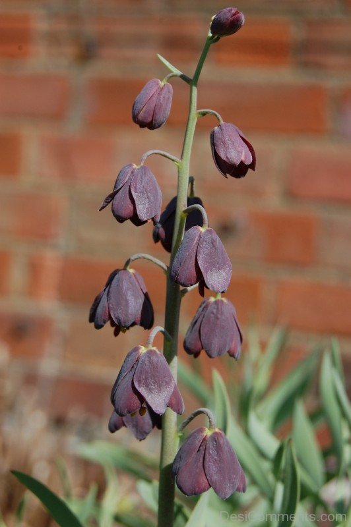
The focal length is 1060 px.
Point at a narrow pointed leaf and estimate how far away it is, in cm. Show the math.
Pixel: (307, 445)
Endpoints: (296, 403), (319, 488)
Size in the image = √((319 − 296)² + (488 − 403)²) = 88 px
True size ≈ 3.8 cm
Depth = focal length × true size / size in the image = 1060 × 3.8 / 88 = 45.8 cm
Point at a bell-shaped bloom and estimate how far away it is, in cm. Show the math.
Pixel: (145, 384)
Endpoints: (123, 364), (181, 413)
Size in the image = √((181 − 123)² + (413 − 364)²) = 76 px
True size ≈ 2.3 cm
Depth = focal length × true size / size in the image = 1060 × 2.3 / 76 = 32.1 cm
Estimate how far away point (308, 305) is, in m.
0.679
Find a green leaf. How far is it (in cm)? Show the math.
Pixel: (331, 406)
Endpoints: (324, 353), (340, 469)
Size in the image = √((340 − 324)² + (469 − 353)²) = 117 px
True size ≈ 5.2 cm
Depth = focal length × true size / size in the image = 1060 × 5.2 / 117 = 47.1 cm
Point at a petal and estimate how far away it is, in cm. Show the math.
Pixel: (221, 465)
Endpoints: (215, 430), (227, 497)
Size in the image = √((227 − 215)² + (497 − 430)²) = 68 px
True size ≈ 2.1 cm
Depth = focal length × true size / size in the image = 1060 × 2.1 / 68 = 32.7 cm
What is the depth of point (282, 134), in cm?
68.3
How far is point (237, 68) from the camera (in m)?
0.690
